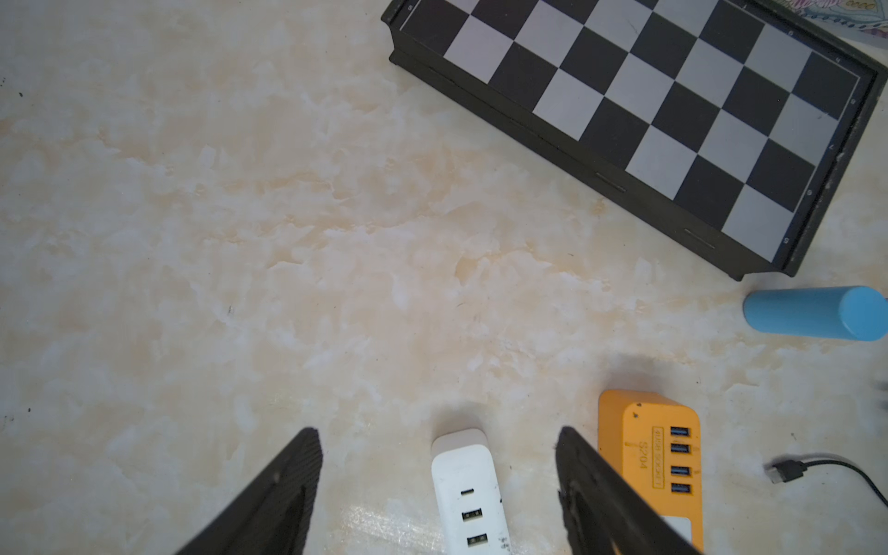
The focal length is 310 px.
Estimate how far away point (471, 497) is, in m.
0.194
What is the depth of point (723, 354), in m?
0.228
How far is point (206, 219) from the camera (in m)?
0.239
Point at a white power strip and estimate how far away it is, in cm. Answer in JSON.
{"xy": [464, 472], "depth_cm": 19.5}
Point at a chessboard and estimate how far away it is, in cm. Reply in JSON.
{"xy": [701, 107], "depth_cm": 20.9}
